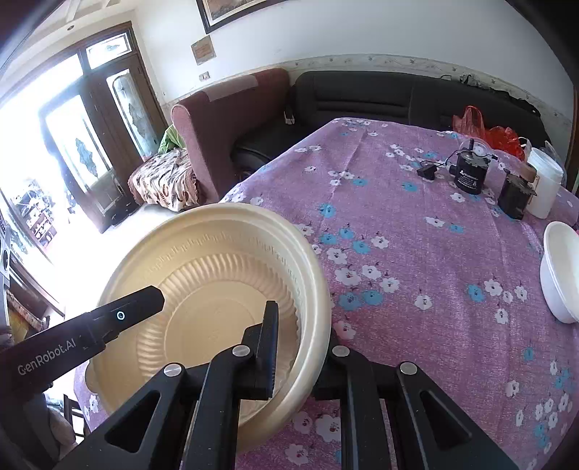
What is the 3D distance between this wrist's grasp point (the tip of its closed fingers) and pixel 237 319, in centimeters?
3.6

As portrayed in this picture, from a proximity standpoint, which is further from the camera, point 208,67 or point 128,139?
point 128,139

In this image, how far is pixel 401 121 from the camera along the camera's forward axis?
3.422 feet

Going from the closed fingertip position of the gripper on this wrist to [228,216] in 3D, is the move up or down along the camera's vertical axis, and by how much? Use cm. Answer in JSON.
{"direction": "up", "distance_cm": 5.7}

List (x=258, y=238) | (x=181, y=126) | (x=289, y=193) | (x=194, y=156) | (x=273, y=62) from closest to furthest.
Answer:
(x=258, y=238), (x=289, y=193), (x=181, y=126), (x=194, y=156), (x=273, y=62)

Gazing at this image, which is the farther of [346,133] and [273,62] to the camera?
[273,62]

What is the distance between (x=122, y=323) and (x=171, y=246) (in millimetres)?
69

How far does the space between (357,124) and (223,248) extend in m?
0.555

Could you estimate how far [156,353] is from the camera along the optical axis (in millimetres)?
123

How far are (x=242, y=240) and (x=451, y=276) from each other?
0.219 m

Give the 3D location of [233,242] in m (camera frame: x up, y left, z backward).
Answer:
(0.005, 0.034, -0.145)

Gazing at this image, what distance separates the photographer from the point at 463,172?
26.4cm

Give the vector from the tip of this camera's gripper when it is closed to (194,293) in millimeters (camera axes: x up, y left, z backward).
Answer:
(4, 69, -23)

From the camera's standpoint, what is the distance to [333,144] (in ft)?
1.466

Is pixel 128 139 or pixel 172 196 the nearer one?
pixel 172 196

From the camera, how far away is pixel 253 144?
1.215 m

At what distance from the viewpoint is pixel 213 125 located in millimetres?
1093

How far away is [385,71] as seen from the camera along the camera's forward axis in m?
1.032

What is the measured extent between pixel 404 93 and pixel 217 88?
111.9 cm

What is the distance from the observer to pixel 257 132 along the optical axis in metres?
1.286

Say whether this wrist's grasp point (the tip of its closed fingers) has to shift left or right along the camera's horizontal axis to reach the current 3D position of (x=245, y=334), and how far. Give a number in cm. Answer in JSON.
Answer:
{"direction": "left", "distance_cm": 1.8}

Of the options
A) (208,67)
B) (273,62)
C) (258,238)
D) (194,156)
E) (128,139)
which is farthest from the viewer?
(128,139)

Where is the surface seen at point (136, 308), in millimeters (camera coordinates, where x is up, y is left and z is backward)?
(-35, 88, -106)

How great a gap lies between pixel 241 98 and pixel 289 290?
4.734 feet

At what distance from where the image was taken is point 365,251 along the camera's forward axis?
0.801 ft

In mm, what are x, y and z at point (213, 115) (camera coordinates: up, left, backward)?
(768, 416, -1059)

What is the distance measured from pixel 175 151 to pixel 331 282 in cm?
248.3
